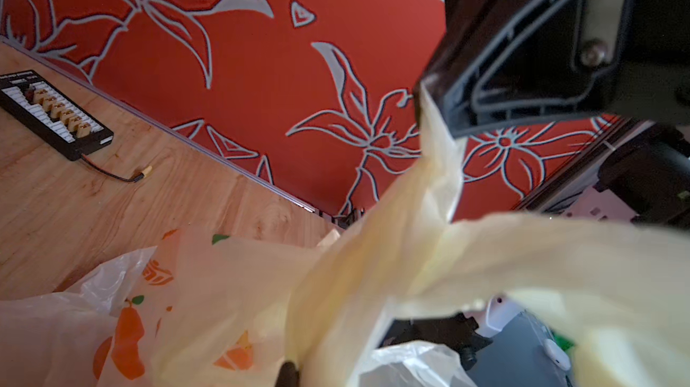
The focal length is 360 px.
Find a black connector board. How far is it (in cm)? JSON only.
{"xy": [28, 97], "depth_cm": 46.3}
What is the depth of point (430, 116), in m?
0.110
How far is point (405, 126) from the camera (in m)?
0.656
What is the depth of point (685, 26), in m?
0.122
